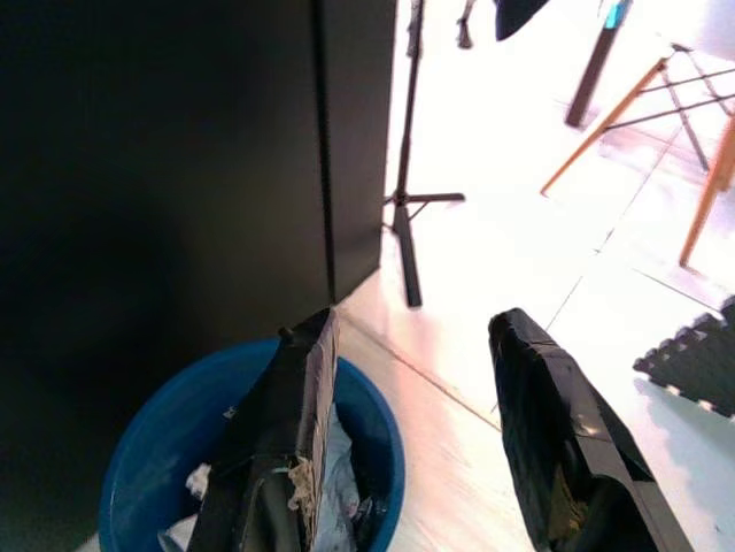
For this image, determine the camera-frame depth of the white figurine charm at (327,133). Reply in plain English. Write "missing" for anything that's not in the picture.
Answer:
missing
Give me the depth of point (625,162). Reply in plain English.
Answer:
It's roughly 1221 millimeters from the lens.
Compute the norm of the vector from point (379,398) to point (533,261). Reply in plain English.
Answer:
About 629 millimeters apart.
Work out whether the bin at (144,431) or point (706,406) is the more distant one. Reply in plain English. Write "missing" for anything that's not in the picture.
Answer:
Point (706,406) is further away.
